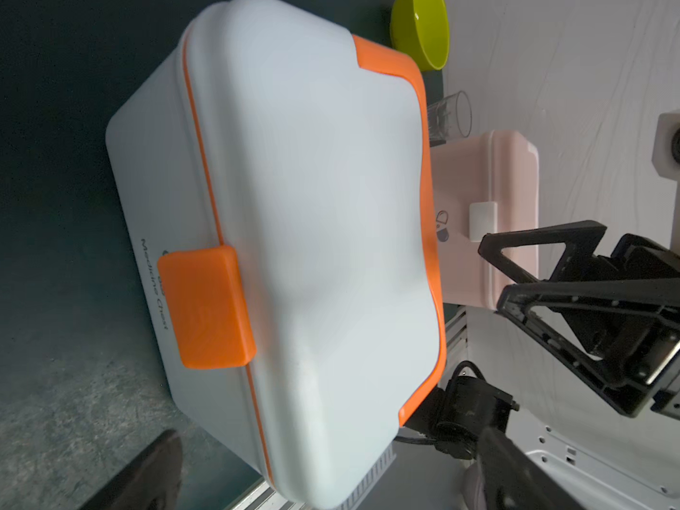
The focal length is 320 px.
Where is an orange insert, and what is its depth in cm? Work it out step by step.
Location: (201, 280)
Edge pixels: (194, 250), (219, 367)
Apparent size = sqrt((219 - 194)^2 + (367 - 250)^2) = 120 px
Actual size ≈ 4.7 cm
Distance = focal length * actual size / apparent size = 320 * 4.7 / 120 = 12.5 cm
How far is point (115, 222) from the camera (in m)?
0.210
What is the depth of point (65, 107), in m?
0.190
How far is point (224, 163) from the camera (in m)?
0.120
